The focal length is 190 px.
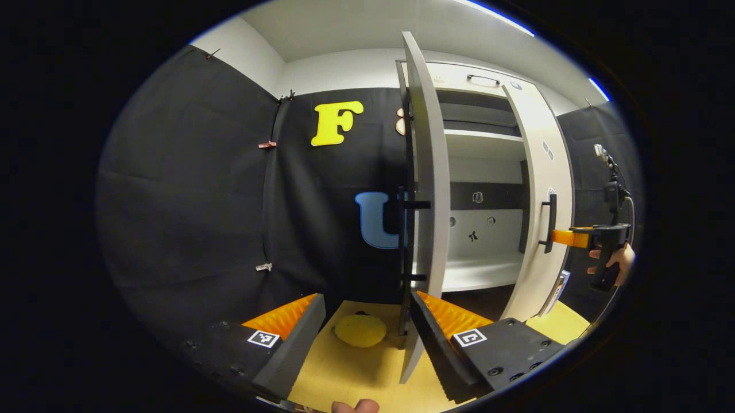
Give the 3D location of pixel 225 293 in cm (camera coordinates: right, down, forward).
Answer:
(-58.9, 40.3, 51.5)

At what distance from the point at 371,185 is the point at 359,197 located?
9.2 centimetres

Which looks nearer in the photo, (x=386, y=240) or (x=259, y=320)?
(x=259, y=320)

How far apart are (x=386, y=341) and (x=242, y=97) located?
1.415 meters

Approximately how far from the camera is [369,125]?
92.3cm

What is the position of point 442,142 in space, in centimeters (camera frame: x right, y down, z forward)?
(7.6, -7.6, 16.2)

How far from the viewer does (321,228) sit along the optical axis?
0.929 metres

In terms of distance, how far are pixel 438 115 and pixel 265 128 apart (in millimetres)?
1005

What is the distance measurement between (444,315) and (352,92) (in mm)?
1254

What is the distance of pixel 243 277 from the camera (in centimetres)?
64.9

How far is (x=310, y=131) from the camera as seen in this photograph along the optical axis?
0.923 m

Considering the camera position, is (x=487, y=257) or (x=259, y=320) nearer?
(x=259, y=320)

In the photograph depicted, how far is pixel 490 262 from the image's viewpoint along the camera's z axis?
554 millimetres

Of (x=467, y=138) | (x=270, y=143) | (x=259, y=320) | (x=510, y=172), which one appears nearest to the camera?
(x=259, y=320)

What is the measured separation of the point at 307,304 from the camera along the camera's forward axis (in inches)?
4.77

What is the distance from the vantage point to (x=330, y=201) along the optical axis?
3.067 ft

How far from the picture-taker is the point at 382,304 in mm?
907

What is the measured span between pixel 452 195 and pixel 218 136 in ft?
3.362

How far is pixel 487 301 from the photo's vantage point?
0.547 meters

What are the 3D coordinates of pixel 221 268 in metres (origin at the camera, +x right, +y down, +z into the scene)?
(-0.591, 0.274, 0.537)

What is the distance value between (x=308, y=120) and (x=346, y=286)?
1.110 metres

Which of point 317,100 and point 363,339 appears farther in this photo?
point 317,100

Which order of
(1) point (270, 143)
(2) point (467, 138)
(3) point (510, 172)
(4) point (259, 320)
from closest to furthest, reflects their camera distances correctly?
(4) point (259, 320) < (2) point (467, 138) < (3) point (510, 172) < (1) point (270, 143)
